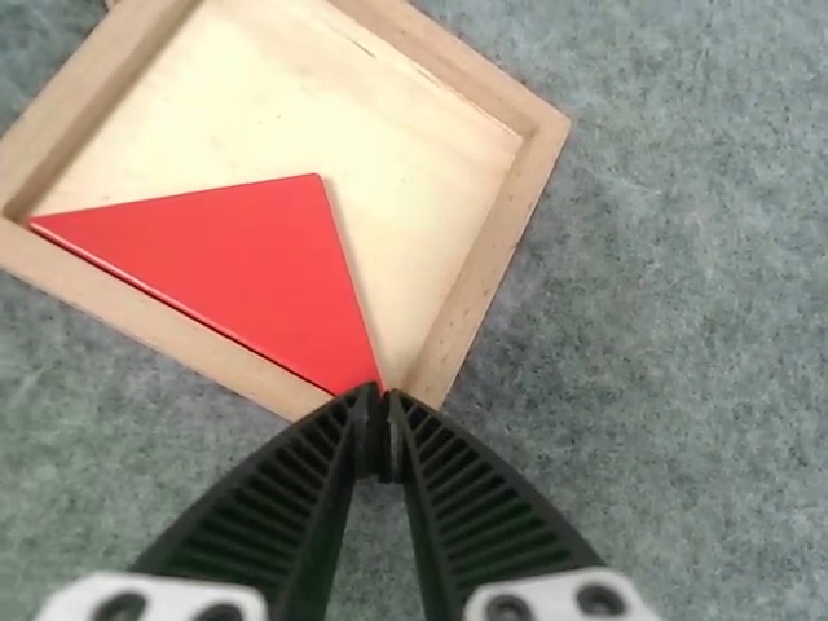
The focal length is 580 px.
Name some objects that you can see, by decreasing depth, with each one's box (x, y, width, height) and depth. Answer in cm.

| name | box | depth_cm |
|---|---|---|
| wooden tray | [0, 0, 569, 419] | 17.7 |
| red triangle | [30, 175, 349, 218] | 14.9 |

